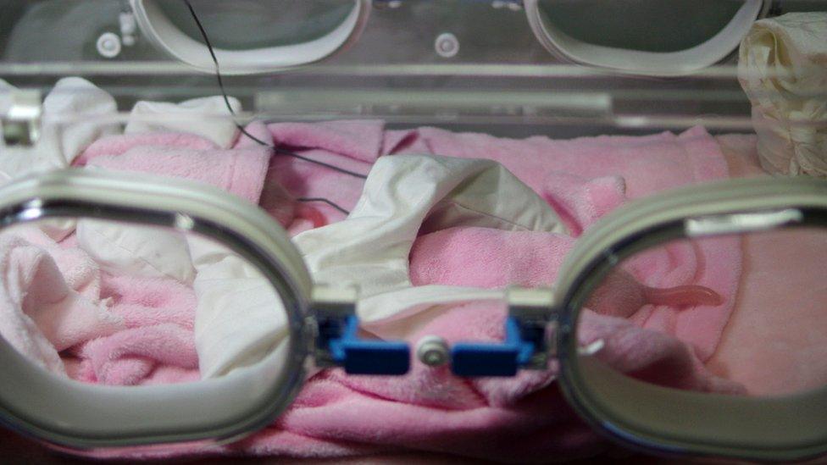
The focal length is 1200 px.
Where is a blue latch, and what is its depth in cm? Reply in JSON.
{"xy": [514, 343], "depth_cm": 72.5}
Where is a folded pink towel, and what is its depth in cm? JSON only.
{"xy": [185, 160], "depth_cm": 98.9}
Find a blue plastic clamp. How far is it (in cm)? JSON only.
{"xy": [362, 349], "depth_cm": 72.2}
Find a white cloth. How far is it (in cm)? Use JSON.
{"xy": [374, 249], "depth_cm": 91.6}
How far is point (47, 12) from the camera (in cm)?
110.1
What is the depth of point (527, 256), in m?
0.94
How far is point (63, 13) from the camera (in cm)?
109.9
